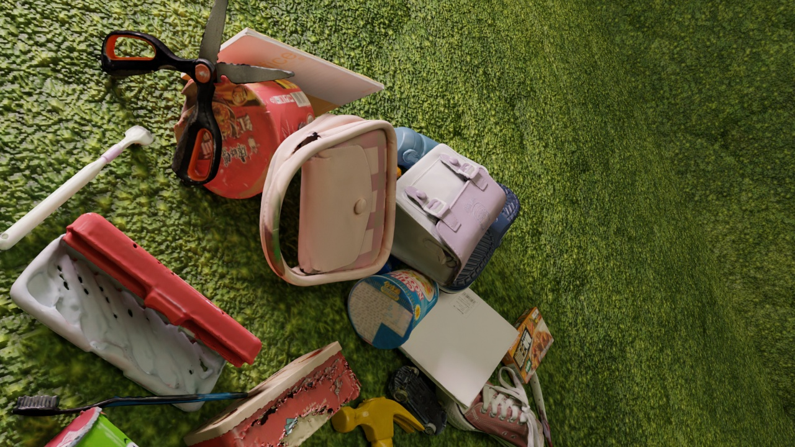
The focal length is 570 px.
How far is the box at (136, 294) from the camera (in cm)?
51.7
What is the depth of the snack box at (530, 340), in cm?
101.4
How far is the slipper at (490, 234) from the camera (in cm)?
93.8
